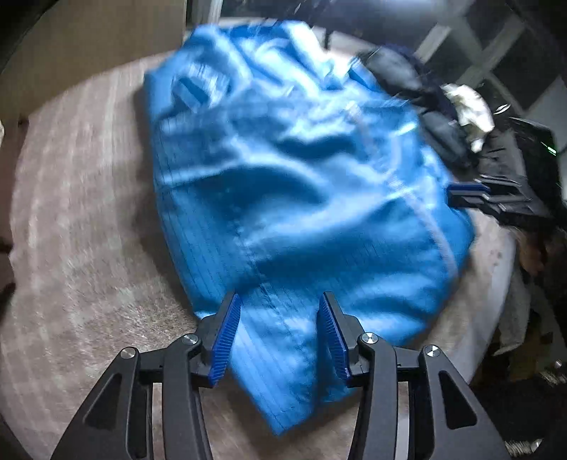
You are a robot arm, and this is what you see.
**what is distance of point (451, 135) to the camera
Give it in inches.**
About 11.6 in

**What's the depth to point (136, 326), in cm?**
About 11.3 cm

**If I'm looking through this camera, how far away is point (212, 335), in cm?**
About 7.4 cm

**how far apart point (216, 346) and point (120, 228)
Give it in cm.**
About 12.9 cm

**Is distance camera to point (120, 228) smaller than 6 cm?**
No

